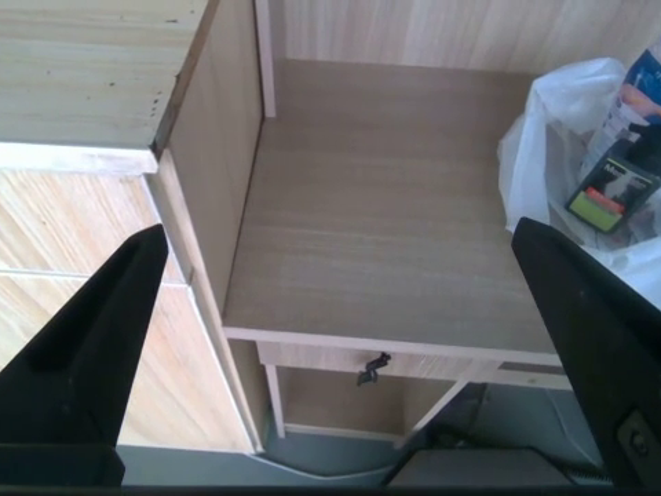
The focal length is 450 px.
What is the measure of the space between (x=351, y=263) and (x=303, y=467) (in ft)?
2.269

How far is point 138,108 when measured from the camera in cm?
25.7

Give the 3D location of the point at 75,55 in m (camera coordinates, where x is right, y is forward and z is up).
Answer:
(-0.164, 0.284, 0.123)

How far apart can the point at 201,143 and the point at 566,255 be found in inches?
11.06

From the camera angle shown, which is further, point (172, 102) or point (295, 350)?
point (295, 350)

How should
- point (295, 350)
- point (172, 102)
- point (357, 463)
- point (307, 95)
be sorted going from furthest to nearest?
point (357, 463) > point (307, 95) > point (295, 350) > point (172, 102)

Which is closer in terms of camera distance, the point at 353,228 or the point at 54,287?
the point at 54,287

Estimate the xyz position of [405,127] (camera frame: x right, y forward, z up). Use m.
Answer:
(0.101, 0.642, 0.164)

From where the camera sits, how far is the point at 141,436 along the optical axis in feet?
2.880

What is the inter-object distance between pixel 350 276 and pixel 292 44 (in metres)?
0.395

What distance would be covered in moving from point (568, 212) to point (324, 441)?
29.13 inches

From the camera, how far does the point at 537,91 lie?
57.1cm

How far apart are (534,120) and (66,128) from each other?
0.493 m

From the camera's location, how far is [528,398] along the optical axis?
1.125m

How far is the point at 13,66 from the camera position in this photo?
27.5 centimetres

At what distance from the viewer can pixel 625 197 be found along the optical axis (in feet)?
1.681

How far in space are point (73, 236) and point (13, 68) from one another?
11.2 centimetres

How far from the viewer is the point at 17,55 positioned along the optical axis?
0.282m

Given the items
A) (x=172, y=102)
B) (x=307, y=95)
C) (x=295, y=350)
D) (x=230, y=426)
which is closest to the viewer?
(x=172, y=102)

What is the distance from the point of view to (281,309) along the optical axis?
47.0 centimetres

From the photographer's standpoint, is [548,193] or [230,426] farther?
[230,426]

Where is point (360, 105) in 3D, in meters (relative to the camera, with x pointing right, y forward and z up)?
(0.040, 0.663, 0.201)

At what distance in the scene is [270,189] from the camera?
1.838ft
